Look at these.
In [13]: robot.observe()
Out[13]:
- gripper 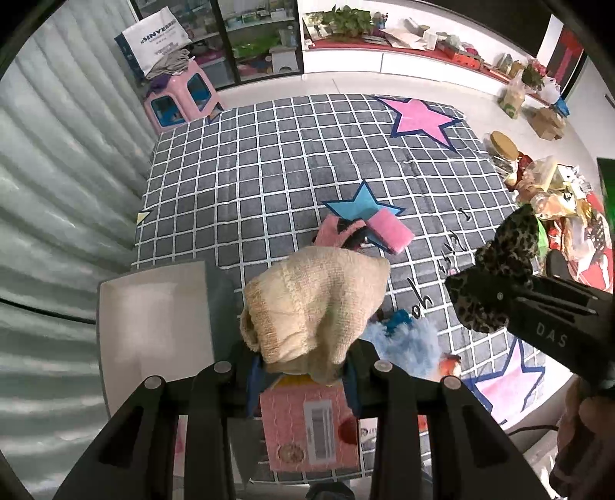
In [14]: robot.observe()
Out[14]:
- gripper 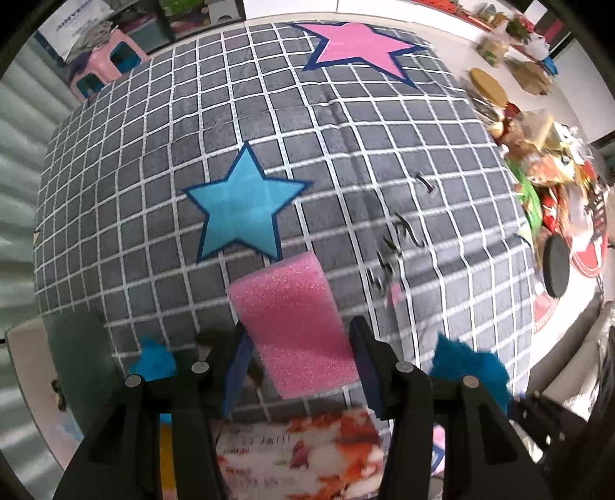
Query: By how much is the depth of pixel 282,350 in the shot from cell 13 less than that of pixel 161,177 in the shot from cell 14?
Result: 0.144 metres.
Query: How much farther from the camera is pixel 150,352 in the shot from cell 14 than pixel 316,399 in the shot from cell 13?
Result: 0.036 metres.
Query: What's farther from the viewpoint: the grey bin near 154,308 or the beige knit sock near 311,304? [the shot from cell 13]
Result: The grey bin.
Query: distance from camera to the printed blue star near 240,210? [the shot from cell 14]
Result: 0.227 metres.
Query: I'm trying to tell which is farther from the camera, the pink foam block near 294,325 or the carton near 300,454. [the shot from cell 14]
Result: The carton.
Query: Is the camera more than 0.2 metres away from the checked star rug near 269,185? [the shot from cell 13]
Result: Yes.
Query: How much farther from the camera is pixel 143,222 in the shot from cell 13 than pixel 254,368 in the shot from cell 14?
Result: 0.173 metres.
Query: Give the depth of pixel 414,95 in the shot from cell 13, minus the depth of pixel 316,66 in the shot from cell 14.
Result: 0.930 metres.
